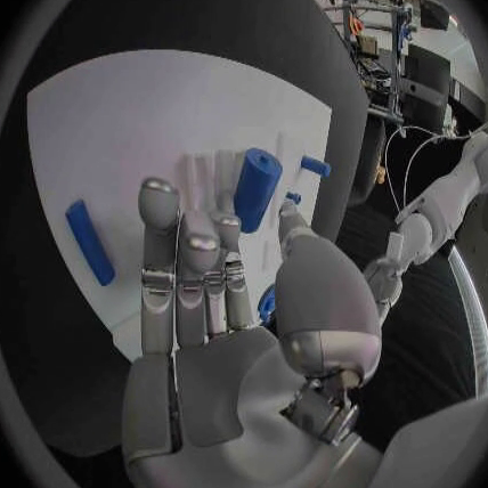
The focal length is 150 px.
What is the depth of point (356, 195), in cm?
112.0
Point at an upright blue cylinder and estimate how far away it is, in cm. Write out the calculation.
Pixel: (257, 189)
Edges: (237, 187), (271, 196)
Span in the image = √((271 − 237)² + (196 − 187)²) = 35 px
True span ≈ 3.1 cm
Distance from the camera = focal length × true span / span in the image = 150 × 3.1 / 35 = 13.3 cm
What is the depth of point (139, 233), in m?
0.10
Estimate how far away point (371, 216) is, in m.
1.96
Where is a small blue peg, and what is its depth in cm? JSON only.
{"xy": [316, 167], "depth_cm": 19.0}
